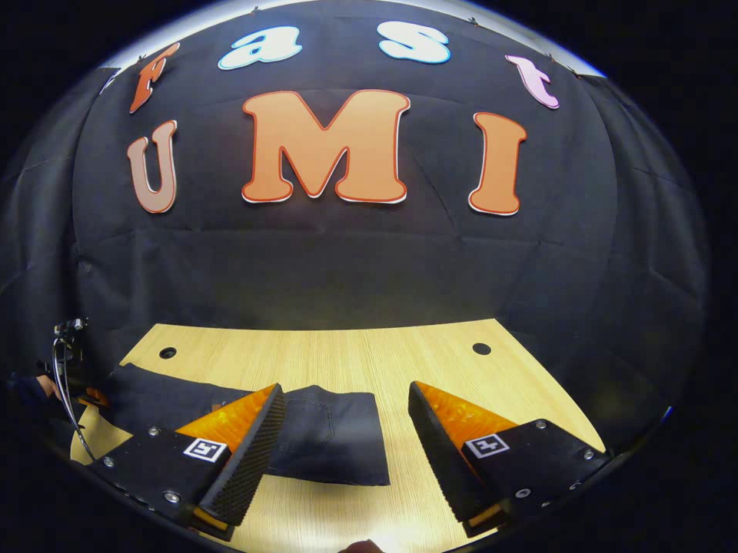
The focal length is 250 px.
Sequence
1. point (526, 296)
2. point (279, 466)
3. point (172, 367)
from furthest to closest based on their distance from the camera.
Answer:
point (526, 296) > point (172, 367) > point (279, 466)

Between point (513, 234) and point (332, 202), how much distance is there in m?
0.500

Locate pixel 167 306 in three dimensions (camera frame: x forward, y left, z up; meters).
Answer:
(0.610, 0.662, -0.111)

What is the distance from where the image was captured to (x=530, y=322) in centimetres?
78.7

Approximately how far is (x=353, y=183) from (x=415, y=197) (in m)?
0.145

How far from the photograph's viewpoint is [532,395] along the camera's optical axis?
42.9 centimetres

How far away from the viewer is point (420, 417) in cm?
11.7

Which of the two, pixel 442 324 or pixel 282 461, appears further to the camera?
pixel 442 324

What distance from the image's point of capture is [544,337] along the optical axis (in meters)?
0.758

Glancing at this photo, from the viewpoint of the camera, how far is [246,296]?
0.619 meters

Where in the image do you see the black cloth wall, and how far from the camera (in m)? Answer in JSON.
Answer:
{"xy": [339, 269], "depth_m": 0.604}

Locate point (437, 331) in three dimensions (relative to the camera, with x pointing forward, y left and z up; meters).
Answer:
(0.709, -0.211, -0.185)

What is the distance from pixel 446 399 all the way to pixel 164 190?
752 mm

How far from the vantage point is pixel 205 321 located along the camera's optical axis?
64.8 centimetres

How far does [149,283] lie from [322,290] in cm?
58.8

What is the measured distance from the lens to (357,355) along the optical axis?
58.8cm

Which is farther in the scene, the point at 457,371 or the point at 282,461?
the point at 457,371

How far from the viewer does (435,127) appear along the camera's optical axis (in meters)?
0.447
